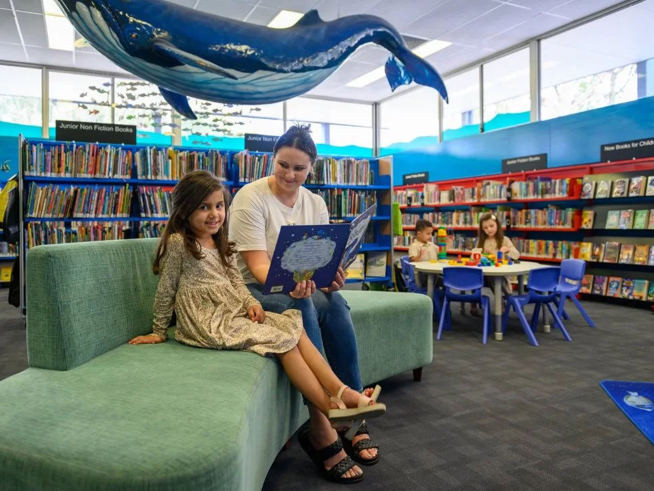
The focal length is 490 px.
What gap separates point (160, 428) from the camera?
1.01 m

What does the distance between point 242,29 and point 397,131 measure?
331 inches

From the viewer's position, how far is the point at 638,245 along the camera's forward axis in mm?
5600

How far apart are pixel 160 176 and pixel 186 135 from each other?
157 inches

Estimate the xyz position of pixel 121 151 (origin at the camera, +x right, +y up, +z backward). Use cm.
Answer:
(-194, 89, -462)

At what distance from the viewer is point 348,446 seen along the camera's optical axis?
189 cm

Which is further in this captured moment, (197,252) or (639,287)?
(639,287)

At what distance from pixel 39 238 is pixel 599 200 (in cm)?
627

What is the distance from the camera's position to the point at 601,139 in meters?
6.12

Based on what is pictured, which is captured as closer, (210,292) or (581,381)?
(210,292)

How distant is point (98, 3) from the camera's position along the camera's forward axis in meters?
1.93

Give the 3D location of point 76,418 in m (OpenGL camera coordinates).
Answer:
(-0.54, -0.37, -1.05)

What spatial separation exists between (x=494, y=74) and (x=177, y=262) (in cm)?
781

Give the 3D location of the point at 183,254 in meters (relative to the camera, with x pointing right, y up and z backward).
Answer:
(-0.51, -0.03, -1.76)

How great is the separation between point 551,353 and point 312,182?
10.1 feet

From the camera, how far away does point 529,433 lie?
2101mm

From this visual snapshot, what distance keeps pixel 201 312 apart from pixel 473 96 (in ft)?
26.9

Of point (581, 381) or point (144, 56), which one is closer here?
point (144, 56)

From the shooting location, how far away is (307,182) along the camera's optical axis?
5.50 metres

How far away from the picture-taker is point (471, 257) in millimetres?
4459

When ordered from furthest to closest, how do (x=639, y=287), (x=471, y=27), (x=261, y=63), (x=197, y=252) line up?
(x=471, y=27)
(x=639, y=287)
(x=261, y=63)
(x=197, y=252)

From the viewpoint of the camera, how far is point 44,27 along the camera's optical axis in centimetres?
640

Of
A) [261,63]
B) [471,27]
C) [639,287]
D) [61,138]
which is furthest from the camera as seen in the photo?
[471,27]
